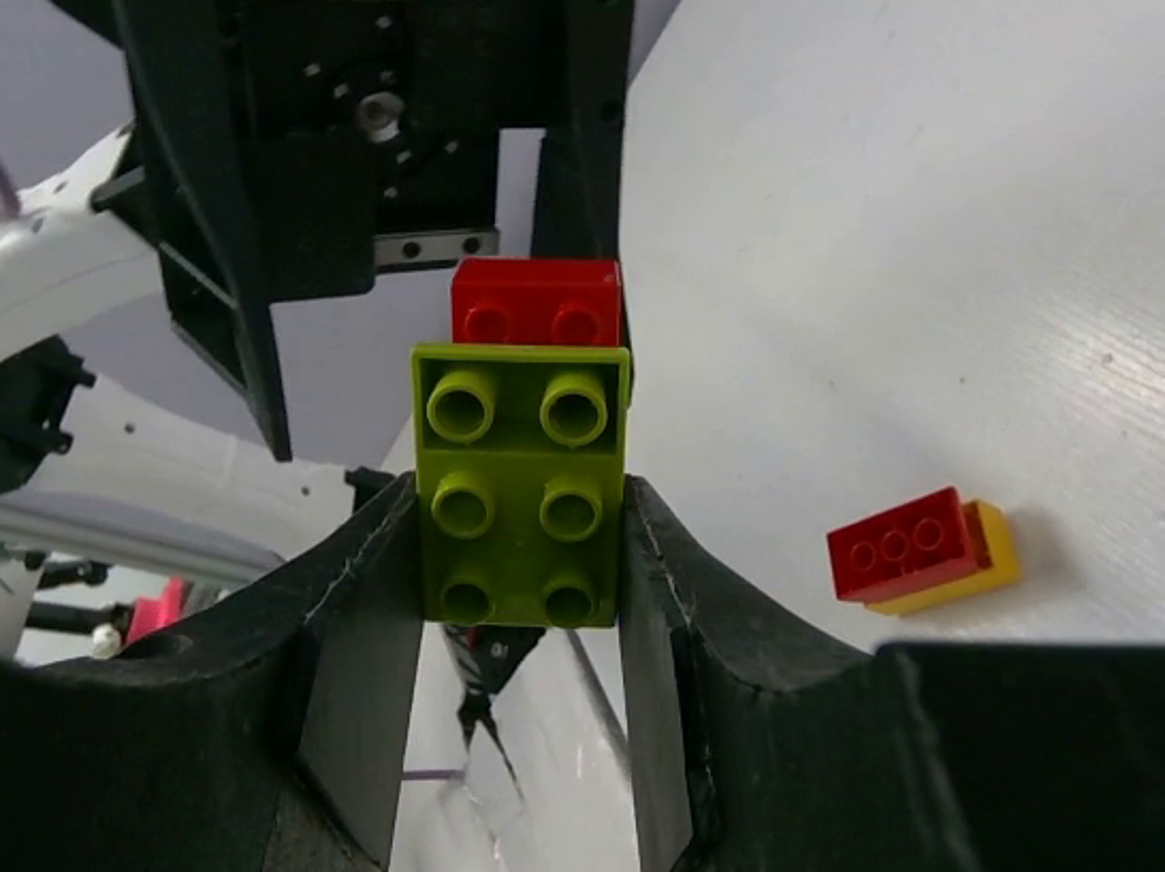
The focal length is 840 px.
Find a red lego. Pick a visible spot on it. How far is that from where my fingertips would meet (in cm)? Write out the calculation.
Where the fingertips would meet: at (524, 488), depth ≈ 14.9 cm
Red lego: at (511, 301), depth ≈ 13.6 cm
Forward = object depth - fingertip depth = 13.6 - 14.9 = -1.3 cm
Right of the fingertips ≈ -0.2 cm
Down from the fingertips ≈ -3.2 cm
Total distance = √(forward² + right² + down²) = √((-1.3)² + (-0.2)² + (-3.2)²) = 3.5 cm
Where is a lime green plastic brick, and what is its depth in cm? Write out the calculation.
Position in the image: (521, 425)
Edge pixels: (420, 482), (622, 488)
Size in the image = √((622 - 420)² + (488 - 482)²) = 202 px
True size ≈ 3.2 cm
Depth = focal length · true size / size in the image = 840 · 3.2 / 202 = 13.3 cm
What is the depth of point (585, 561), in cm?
13.4
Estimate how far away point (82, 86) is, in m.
0.67
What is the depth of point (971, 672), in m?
0.03
